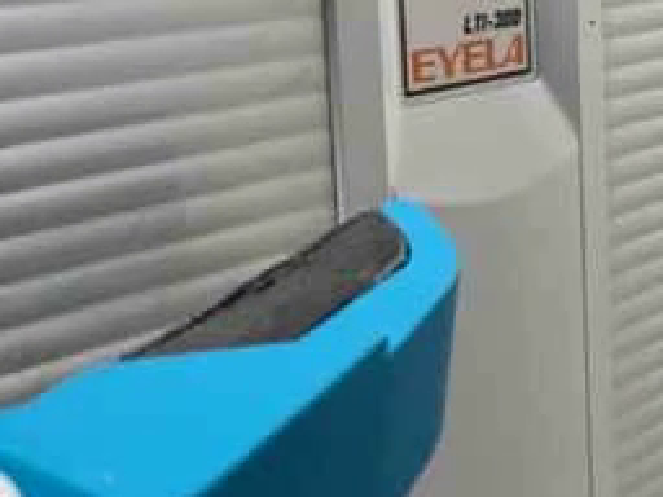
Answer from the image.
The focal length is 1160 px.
The estimated depth of the spot at (472, 270) from the camera is 226 millimeters.
Relative to the camera, the spot at (640, 482) sits at a depth of 266 millimeters.
The distance from the camera to the spot at (495, 335) comes out to 233 millimeters.
The spot at (454, 182) and the spot at (14, 242) differ in depth, and the closer of them is the spot at (14, 242).
Taking depth into account, the spot at (40, 317) and the spot at (358, 53) are 70 millimeters apart.
The spot at (40, 317) has a depth from the camera of 178 millimeters.
The real-world distance between the spot at (454, 182) and the spot at (495, 335) is approximately 33 millimeters.
